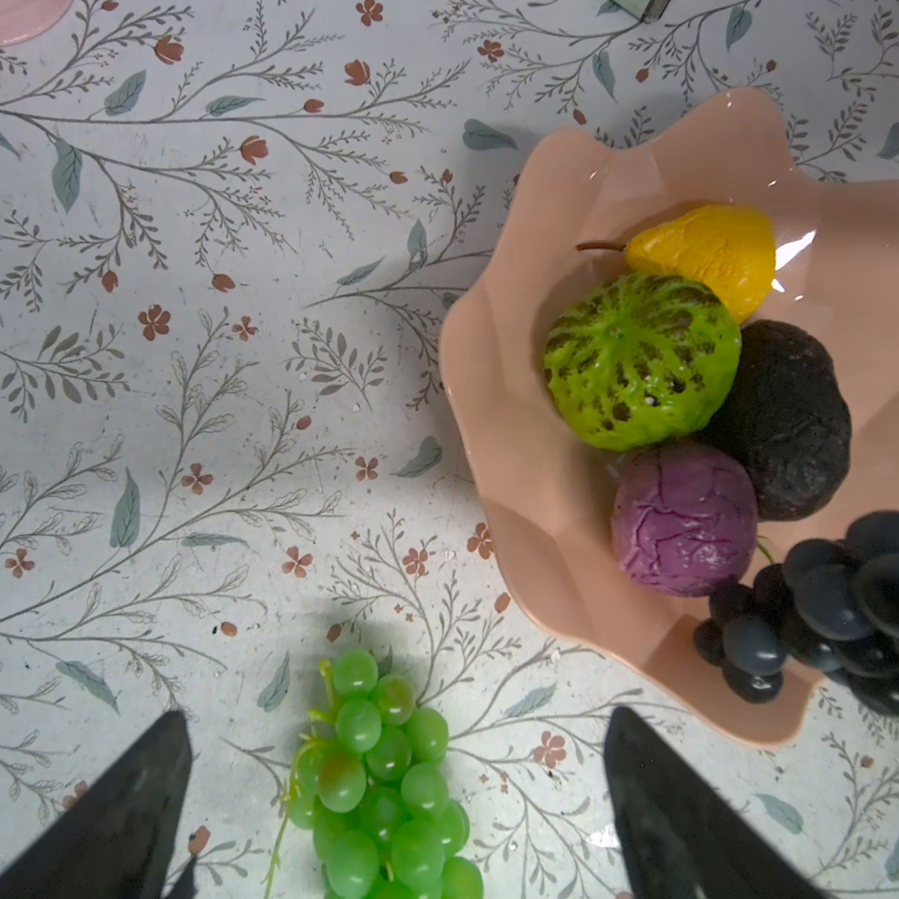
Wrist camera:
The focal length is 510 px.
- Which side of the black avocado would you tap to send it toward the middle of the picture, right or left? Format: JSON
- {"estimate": "right"}
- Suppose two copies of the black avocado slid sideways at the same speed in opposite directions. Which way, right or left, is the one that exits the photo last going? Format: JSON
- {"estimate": "left"}
